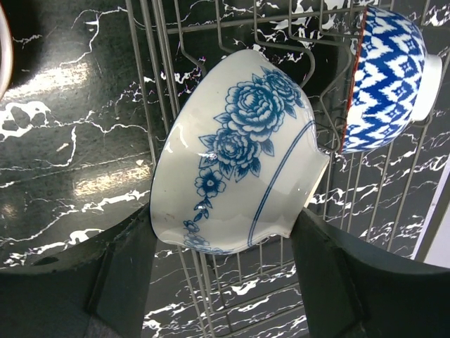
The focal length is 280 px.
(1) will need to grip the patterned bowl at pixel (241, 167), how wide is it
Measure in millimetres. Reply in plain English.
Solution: My estimate is 68 millimetres.
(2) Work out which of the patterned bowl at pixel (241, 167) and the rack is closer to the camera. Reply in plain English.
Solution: It looks like the patterned bowl is nearer.
